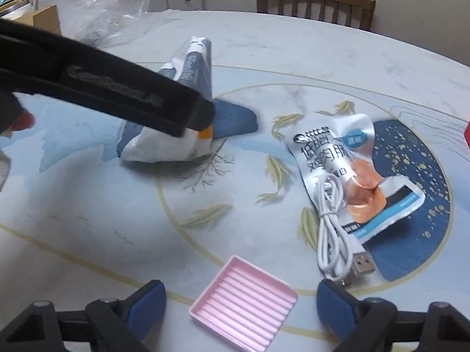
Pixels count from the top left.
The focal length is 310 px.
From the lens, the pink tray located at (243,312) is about 15.4 centimeters away.
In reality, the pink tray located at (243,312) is 4.4 centimeters wide.
